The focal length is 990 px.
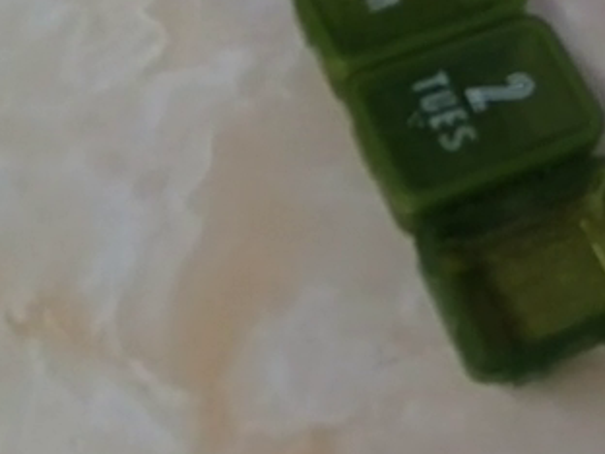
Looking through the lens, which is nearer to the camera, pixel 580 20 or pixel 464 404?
pixel 464 404

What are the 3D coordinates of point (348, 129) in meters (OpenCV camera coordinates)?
(0.009, -0.019, 0.193)

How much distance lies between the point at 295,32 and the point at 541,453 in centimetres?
9.8

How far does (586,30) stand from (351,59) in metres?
0.059

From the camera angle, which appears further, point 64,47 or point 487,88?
point 64,47

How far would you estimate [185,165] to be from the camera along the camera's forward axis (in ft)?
0.628

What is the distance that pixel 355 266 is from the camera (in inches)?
7.11

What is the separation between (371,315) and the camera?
0.579 feet

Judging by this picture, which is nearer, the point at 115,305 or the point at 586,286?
the point at 586,286

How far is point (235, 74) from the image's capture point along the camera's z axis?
0.655 ft

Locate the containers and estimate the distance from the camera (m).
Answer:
(472, 132), 0.163 m

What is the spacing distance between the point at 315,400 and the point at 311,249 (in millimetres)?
29

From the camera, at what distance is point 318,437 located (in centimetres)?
16.8

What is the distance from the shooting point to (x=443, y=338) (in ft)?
0.570

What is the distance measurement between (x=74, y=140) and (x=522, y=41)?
89mm

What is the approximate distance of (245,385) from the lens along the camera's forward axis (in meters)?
0.173

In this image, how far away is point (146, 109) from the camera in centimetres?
19.7

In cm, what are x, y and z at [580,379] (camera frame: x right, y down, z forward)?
(4.9, 2.7, 16.9)
